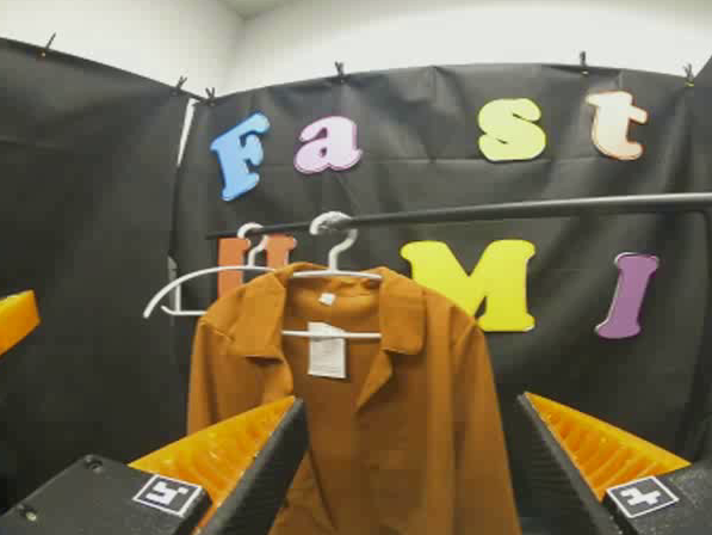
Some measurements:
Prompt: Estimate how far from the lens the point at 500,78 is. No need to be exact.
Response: roughly 981 mm

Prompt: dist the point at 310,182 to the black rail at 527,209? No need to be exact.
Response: roughly 997 mm

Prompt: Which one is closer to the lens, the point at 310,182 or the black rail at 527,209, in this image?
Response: the black rail at 527,209

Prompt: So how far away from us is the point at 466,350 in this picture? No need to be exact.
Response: roughly 490 mm

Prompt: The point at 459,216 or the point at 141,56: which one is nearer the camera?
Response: the point at 459,216

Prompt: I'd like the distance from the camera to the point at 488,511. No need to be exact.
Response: roughly 459 mm

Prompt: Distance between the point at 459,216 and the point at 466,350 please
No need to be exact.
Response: roughly 223 mm

